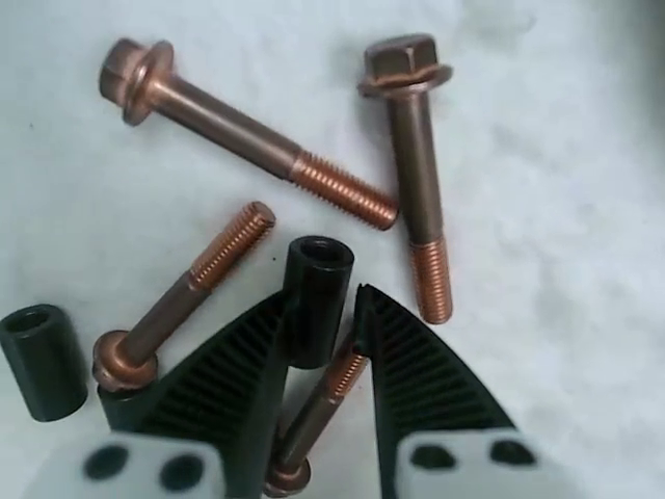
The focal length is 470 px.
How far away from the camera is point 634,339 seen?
0.457ft

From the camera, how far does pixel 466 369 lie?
10.3cm

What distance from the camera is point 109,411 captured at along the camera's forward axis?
0.161 m

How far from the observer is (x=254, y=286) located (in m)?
0.149

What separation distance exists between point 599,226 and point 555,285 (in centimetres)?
2.0

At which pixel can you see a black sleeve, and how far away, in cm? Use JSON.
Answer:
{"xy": [315, 311], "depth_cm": 12.3}

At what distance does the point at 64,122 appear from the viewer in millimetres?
130

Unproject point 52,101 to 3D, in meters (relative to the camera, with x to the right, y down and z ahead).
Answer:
(-0.074, -0.038, 0.128)

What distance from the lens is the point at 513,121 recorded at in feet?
0.389

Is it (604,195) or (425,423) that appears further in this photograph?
(604,195)

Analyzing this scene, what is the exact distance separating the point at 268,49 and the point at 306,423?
0.119 m

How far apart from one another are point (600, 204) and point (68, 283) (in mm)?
159

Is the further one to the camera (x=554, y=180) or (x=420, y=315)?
(x=420, y=315)

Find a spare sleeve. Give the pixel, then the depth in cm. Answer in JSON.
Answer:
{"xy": [42, 358], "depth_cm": 15.1}

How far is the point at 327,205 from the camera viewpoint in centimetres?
13.5

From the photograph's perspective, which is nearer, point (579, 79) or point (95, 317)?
point (579, 79)

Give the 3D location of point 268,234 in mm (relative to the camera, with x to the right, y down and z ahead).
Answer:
(-18, -2, 140)

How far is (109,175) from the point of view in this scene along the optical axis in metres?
0.136

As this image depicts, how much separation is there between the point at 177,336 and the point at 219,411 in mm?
76
